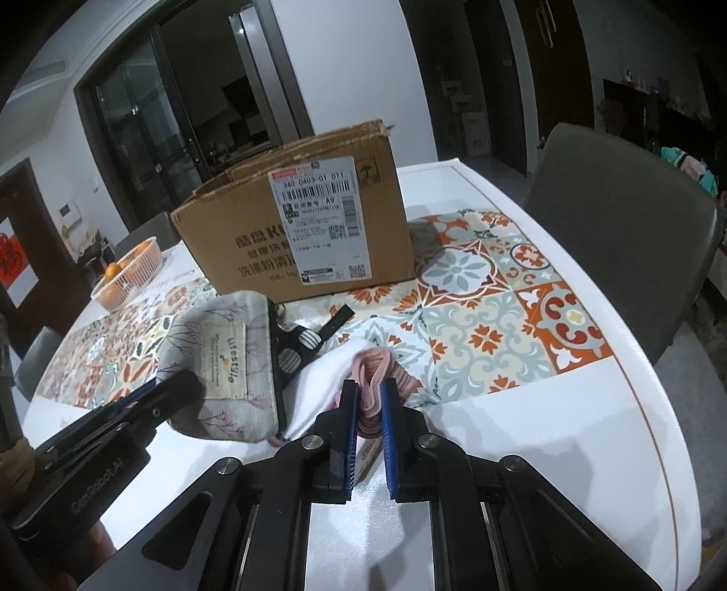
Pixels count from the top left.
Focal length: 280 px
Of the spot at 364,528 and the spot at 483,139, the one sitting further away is the spot at 483,139.
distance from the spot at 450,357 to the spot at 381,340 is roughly 6.3 cm
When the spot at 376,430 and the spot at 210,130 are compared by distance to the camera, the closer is the spot at 376,430.
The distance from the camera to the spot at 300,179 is 22.0 cm.
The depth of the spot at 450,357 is 20.9 cm.
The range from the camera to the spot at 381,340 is 24.1 cm.
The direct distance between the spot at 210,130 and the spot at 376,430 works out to 427.4 cm.
